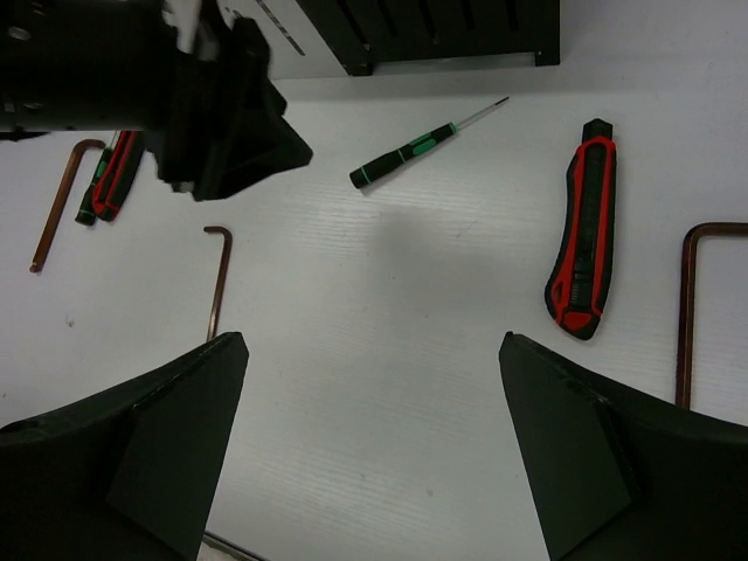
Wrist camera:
Scanning the image column by column from left to right, which do you reach first, the red-and-black cutter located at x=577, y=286 or the hex key located at x=710, y=228? the red-and-black cutter
Suppose a grasp at the current spot misses the red-and-black cutter. Seen from the camera, which side of the red-and-black cutter did the empty grasp land on, right or left? left
Of two statements, 'the hex key located at x=710, y=228 is left of the centre' and 'the hex key located at x=710, y=228 is right of the centre', which is true, the second or the first? the second
